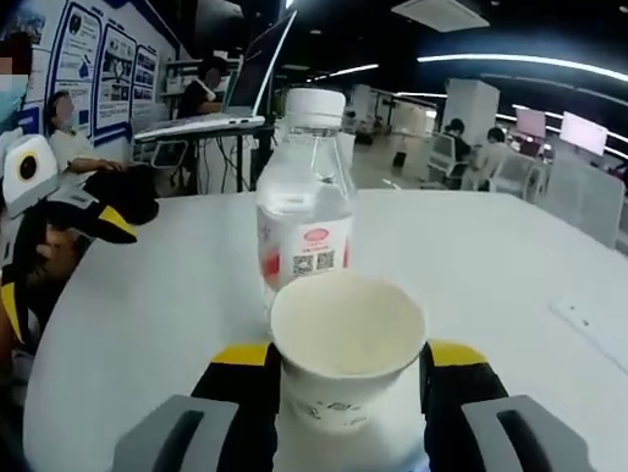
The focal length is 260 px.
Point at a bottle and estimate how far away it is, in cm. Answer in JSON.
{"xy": [306, 192], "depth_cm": 13.7}
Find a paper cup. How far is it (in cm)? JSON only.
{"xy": [350, 330], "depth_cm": 11.4}
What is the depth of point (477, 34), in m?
2.637
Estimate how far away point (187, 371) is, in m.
0.147
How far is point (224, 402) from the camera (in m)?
0.060
